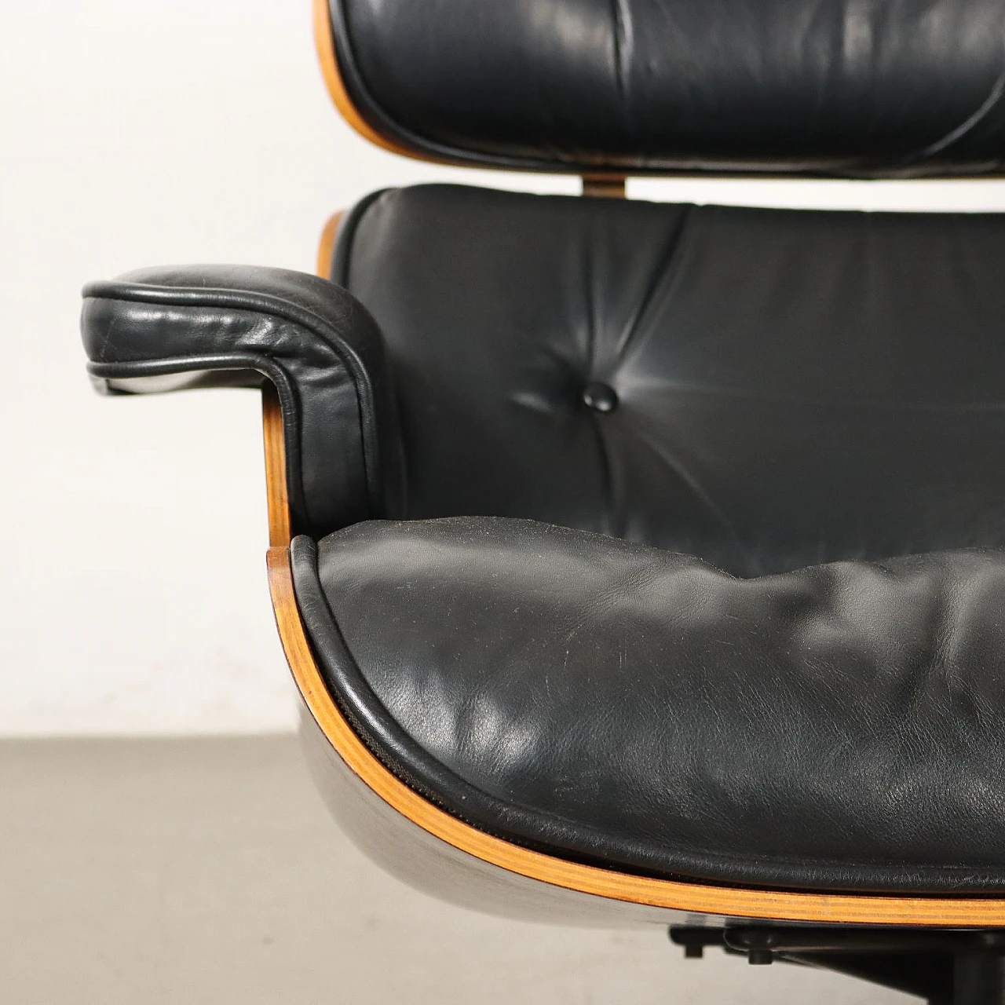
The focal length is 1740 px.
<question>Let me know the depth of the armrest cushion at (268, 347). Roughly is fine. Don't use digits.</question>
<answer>eight hundred two millimetres</answer>
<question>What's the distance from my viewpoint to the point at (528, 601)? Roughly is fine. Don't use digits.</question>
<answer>six hundred seventy-one millimetres</answer>
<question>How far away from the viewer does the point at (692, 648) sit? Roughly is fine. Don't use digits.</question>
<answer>six hundred fifty millimetres</answer>
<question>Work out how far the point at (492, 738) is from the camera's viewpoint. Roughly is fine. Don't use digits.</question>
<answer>six hundred thirty-five millimetres</answer>
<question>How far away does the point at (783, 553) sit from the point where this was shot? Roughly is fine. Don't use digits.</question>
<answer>one thousand seventy-two millimetres</answer>
